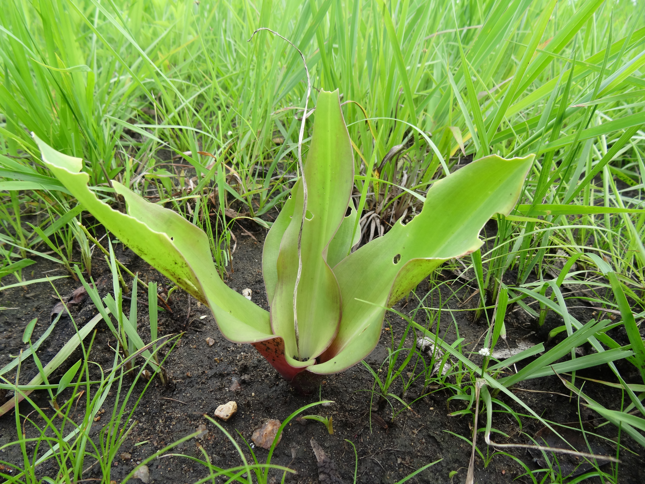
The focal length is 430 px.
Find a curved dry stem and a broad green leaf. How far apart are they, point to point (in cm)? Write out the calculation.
Curved dry stem: at (304, 182), depth ≈ 28.8 cm
Broad green leaf: at (315, 239), depth ≈ 32.2 cm
Offset across the image ≈ 3.9 cm
Depth offset = 32.2 - 28.8 = 3.4 cm
Distance = sqrt(offset across the image^2 + depth offset^2) = sqrt(3.9^2 + 3.4^2) = 5.2 cm
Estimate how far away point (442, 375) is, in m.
0.344
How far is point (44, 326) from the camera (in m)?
0.381
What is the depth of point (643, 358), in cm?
29.8
